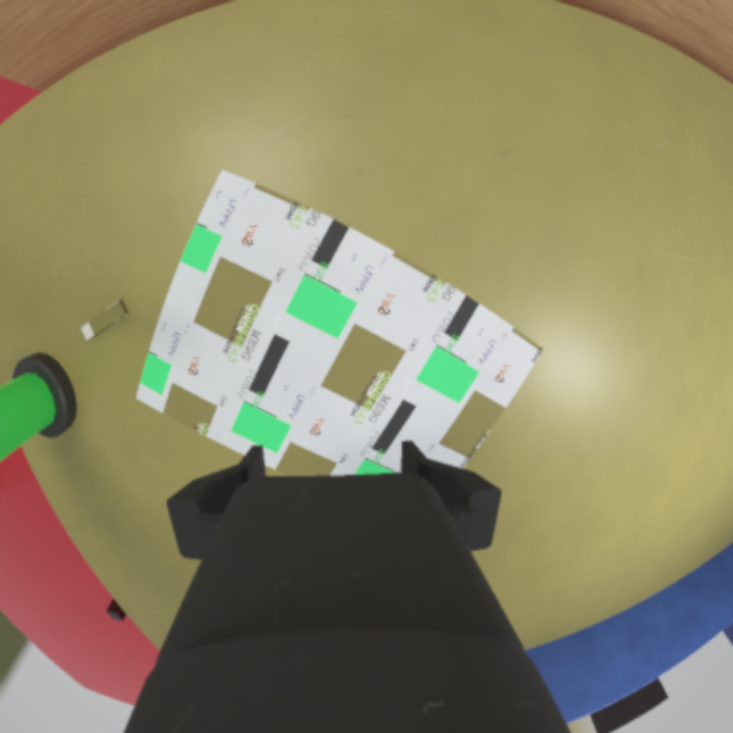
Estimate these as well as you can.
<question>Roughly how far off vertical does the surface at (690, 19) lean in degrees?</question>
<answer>0°</answer>
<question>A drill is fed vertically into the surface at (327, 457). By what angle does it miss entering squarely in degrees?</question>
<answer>0°</answer>
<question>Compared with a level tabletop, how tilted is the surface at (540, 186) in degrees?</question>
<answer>0°</answer>
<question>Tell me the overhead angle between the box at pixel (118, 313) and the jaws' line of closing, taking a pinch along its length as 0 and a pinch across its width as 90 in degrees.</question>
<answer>22°</answer>
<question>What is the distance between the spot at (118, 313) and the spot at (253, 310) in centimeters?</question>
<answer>12.0 cm</answer>
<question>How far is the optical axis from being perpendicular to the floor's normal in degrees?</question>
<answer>72°</answer>
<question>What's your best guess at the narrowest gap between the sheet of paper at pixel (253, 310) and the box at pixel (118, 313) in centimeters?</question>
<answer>2.9 cm</answer>
